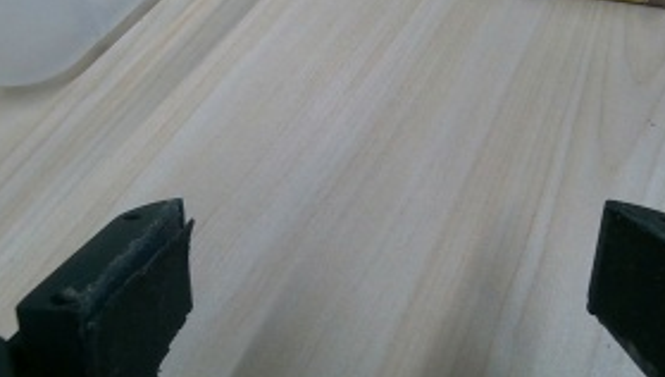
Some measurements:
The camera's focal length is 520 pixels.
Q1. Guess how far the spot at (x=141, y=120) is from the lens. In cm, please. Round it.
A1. I'd say 16 cm.

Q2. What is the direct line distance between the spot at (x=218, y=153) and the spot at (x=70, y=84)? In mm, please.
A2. It comes to 56 mm.

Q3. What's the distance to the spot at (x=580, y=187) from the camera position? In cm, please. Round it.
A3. 15 cm from the camera.

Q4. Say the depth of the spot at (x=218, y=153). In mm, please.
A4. Around 152 mm.

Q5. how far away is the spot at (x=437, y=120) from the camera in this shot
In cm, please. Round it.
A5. Roughly 16 cm.

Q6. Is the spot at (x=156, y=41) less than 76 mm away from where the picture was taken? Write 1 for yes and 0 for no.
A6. 0

